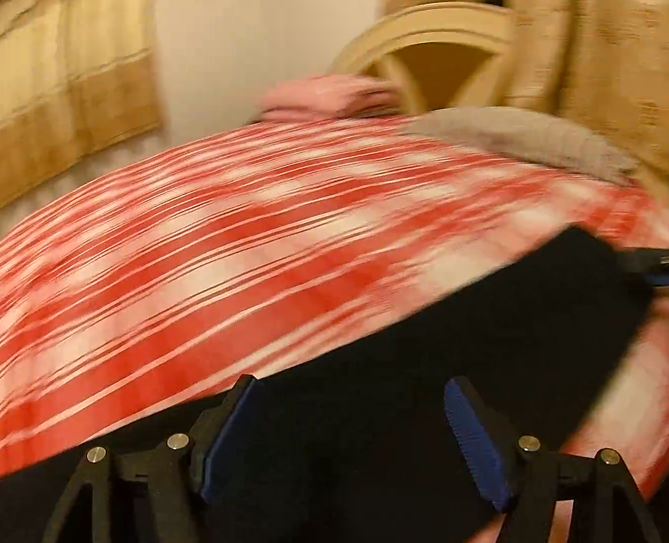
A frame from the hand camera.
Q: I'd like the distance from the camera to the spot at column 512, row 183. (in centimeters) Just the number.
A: 42.9
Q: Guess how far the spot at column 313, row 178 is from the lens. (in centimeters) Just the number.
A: 51.0
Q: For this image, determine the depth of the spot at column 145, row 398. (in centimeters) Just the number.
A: 17.0
